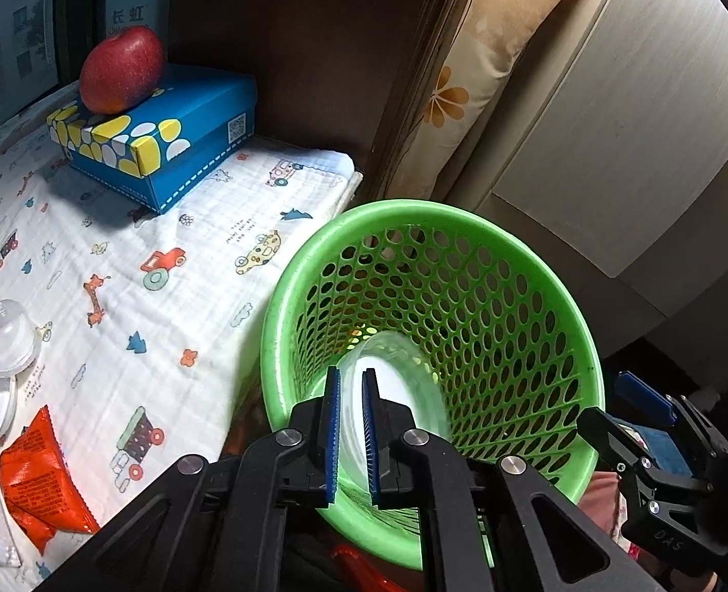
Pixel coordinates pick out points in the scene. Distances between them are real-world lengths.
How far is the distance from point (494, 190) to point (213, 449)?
58.3 cm

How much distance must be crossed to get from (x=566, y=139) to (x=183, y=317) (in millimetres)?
575

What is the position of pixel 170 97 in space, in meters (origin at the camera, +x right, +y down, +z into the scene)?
(-0.176, -0.186, 0.210)

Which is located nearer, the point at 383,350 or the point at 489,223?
the point at 489,223

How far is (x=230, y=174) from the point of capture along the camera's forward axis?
281 millimetres

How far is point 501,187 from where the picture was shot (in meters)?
0.527

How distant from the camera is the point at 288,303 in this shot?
0.559 ft

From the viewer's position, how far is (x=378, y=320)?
1.193 ft

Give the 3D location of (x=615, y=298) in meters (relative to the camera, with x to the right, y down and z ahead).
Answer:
(0.615, 0.006, 0.595)

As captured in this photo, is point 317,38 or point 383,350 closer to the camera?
point 317,38

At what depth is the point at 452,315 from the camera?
13.44 inches

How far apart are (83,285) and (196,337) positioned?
12.6cm

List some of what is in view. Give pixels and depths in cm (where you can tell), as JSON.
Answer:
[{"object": "clear plastic cup", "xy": [401, 390]}, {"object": "orange snack wrapper", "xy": [40, 483]}, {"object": "green perforated waste basket", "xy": [529, 277], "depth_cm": 26.6}, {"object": "patterned sheet", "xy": [169, 308], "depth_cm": 19.8}, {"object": "red apple", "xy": [120, 71], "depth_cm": 15.1}, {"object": "wardrobe", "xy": [632, 128]}]

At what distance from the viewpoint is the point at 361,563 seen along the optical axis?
1.759ft

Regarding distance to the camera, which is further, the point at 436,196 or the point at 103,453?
the point at 436,196

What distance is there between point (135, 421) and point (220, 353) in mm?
78

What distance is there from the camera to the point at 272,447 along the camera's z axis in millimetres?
72

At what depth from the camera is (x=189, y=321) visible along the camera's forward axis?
0.648ft
